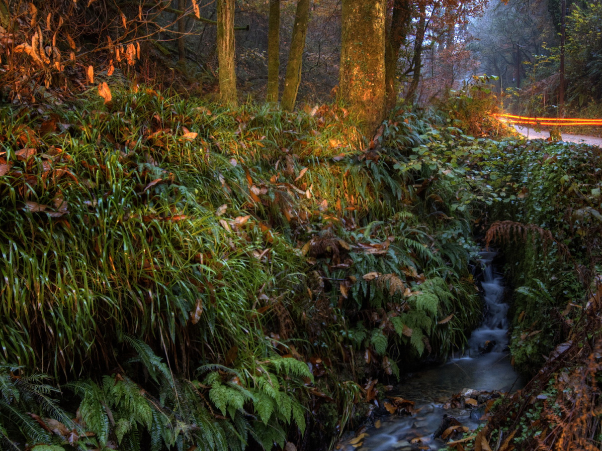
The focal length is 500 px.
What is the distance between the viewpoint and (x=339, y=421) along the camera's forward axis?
408 centimetres

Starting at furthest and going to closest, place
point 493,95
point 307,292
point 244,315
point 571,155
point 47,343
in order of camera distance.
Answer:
point 493,95 → point 571,155 → point 307,292 → point 244,315 → point 47,343

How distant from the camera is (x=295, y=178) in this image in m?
5.60

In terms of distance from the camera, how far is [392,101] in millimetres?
8898

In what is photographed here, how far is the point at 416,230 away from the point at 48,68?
4086mm

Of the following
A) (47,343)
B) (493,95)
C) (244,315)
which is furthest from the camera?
(493,95)

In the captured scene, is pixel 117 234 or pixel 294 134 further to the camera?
pixel 294 134

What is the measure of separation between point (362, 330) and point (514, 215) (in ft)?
9.10

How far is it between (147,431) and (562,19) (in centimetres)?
2584

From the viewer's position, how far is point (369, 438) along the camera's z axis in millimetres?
4030

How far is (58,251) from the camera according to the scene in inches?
127

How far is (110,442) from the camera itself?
2.93m

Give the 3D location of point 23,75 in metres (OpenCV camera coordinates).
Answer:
(-2.28, -1.25, 4.39)

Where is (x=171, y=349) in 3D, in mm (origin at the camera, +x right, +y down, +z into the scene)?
(-859, 840, 3389)

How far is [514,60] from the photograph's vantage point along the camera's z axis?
137 ft

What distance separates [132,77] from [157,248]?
406cm

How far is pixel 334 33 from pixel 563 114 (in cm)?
1069

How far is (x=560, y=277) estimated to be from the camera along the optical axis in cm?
433

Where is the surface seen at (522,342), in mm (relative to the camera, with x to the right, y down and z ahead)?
(2052, 1083, 4388)

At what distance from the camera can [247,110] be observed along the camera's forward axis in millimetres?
6132

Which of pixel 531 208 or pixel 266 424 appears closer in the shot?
pixel 266 424

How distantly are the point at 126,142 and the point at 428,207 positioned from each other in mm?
3941

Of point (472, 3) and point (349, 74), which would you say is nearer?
point (349, 74)
